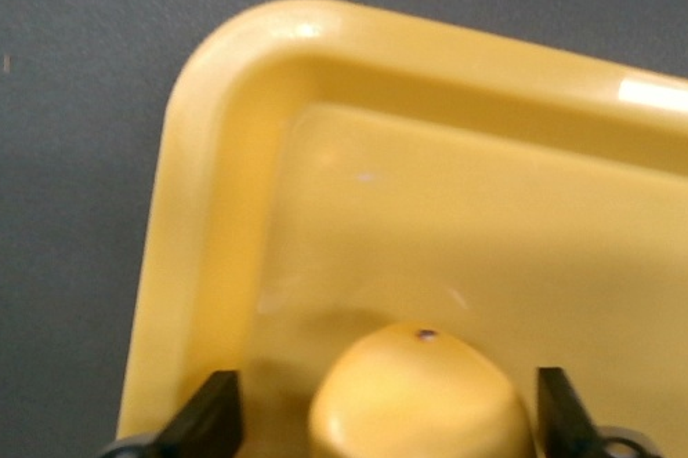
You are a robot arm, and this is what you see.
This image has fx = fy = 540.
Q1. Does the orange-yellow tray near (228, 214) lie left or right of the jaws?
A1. Left for the orange-yellow tray near (228, 214).

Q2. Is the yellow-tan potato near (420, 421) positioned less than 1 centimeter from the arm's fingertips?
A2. no

